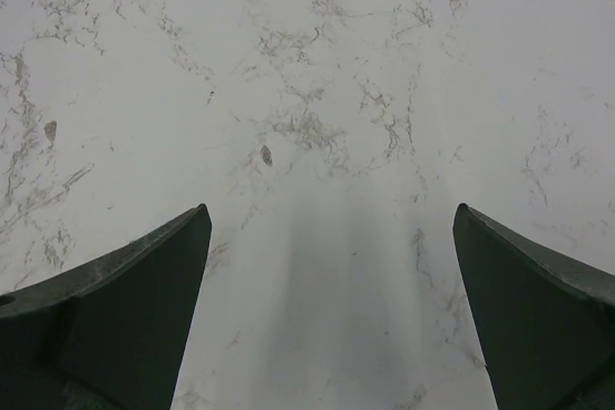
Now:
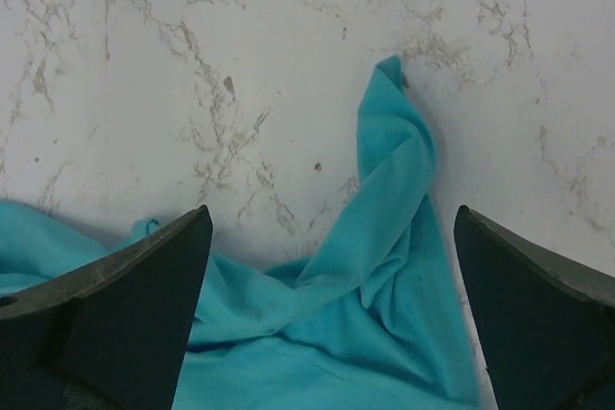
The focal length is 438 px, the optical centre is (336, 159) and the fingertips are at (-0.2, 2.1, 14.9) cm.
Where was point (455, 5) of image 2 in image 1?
[337, 88]
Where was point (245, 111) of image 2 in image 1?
[59, 164]
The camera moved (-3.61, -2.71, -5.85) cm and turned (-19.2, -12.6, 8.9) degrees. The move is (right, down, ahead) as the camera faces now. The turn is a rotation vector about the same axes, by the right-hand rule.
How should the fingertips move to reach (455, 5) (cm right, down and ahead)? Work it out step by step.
In image 1: (337, 88)
Lens distortion: small
With the camera's turn undone = (337, 88) rotated by (19.2, 12.6, -8.9) degrees = (416, -89)
Shift in y = -89 - 5 = -94 px
Pixels from centre = -89 - 159 = -248 px
Depth = (focal length * move down - pixels from centre * move ahead) / shift = (438 * (-2.71) - (-248) * (-5.85)) / (-94) = (-1186.98 - 1450.8) / (-94) = -2637.78 / (-94) = 28.1 cm
Right of the camera = (x - centre x) * depth / focal length = (455 - 336) * 28.1 / 438 = 7.6 cm
Down from the camera = (y - centre y) * depth / focal length = (5 - 159) * 28.1 / 438 = -9.9 cm
Offset = (right, down, depth) - fingertips = (7.6, -9.9, 28.1) - (-0.2, 2.1, 14.9) = (7.8, -12.0, 13.2) cm
Would the fingertips close on that exact spot? no
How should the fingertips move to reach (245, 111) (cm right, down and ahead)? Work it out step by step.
In image 1: (59, 164)
Lens distortion: small
With the camera's turn undone = (59, 164) rotated by (19.2, 12.6, -8.9) degrees = (165, 54)
Shift in x = 165 - 245 = -80 px
Pixels from centre = 165 - 336 = -171 px
Depth = (focal length * move right - pixels from centre * move ahead) / shift = (438 * (-3.61) - (-171) * (-5.85)) / (-80) = (-1581.18 - 1000.35) / (-80) = -2581.53 / (-80) = 32.3 cm
Right of the camera = (x - centre x) * depth / focal length = (245 - 336) * 32.3 / 438 = -6.7 cm
Down from the camera = (y - centre y) * depth / focal length = (111 - 159) * 32.3 / 438 = -3.5 cm
Offset = (right, down, depth) - fingertips = (-6.7, -3.5, 32.3) - (-0.2, 2.1, 14.9) = (-6.5, -5.6, 17.4) cm
Would the fingertips close on that exact spot? no
